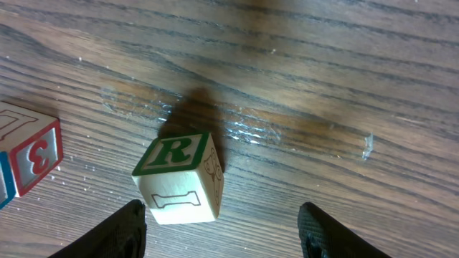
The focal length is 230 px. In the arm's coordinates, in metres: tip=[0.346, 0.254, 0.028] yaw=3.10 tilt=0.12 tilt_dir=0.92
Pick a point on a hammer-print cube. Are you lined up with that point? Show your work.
Hammer-print cube: at (177, 174)
Going straight down, the gripper lands at: (232, 163)
Gap right in the picture ≈ -0.020 m
Gap up in the picture ≈ 0.016 m, after correcting for the viewing angle (in raw pixels, the point is below the landing spot)
Picture right, in the arm's axes = (cos(yaw), sin(yaw)) = (cos(3.10), sin(3.10)) = (-0.999, 0.042)
Picture up, in the arm's axes = (-sin(yaw), cos(yaw)) = (-0.042, -0.999)
Move = gap right · picture right + gap up · picture up = -0.020 · (-0.999, 0.042) + 0.016 · (-0.042, -0.999) = (0.019, -0.017) m
Target = tip + move = (0.346, 0.254) + (0.019, -0.017) = (0.365, 0.237) m
Length of the move = √(0.019² + (-0.017)²) = 0.025 m
Lined up (within 0.02 m)? 0.025 ≥ 0.02, so no
